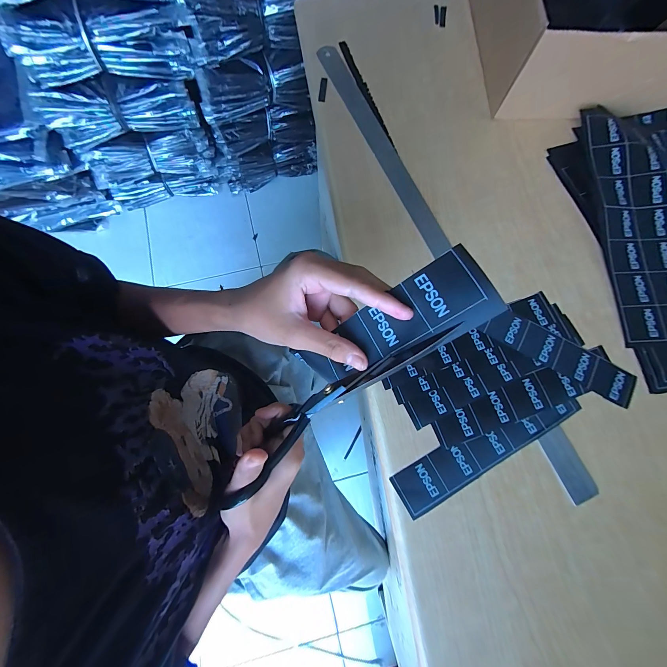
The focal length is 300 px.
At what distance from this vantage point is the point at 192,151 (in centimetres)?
101.3

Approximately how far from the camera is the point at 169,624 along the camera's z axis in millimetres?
221

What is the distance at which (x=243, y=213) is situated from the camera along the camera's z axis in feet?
4.15

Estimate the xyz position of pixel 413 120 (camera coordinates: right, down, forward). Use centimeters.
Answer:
(10.3, -27.3, 38.5)

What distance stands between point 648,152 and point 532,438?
37.5 cm

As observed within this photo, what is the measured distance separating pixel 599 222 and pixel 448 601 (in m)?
0.44

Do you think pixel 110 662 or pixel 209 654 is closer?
pixel 110 662

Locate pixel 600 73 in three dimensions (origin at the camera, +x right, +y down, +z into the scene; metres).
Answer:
(0.300, -0.292, 0.338)

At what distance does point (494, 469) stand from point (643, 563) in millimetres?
153

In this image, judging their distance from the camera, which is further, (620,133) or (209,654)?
(209,654)

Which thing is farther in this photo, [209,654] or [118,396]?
[209,654]

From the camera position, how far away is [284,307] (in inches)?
8.88

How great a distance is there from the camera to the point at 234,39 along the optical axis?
0.73 metres

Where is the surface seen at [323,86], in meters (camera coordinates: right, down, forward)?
(-0.014, -0.340, 0.415)

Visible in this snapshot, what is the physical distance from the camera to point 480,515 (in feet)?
0.94

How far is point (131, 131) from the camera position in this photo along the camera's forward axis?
0.90 meters

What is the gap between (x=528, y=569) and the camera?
282 millimetres

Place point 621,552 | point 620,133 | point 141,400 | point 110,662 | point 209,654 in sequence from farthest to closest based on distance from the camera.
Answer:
point 209,654 > point 620,133 > point 621,552 > point 141,400 > point 110,662

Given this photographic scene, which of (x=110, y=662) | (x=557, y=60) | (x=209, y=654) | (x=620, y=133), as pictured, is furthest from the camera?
(x=209, y=654)

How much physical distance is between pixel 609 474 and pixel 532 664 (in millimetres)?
183

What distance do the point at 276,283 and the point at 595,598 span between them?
0.40 metres

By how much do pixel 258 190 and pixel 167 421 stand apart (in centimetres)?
115.0

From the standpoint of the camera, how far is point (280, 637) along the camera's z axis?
889 millimetres
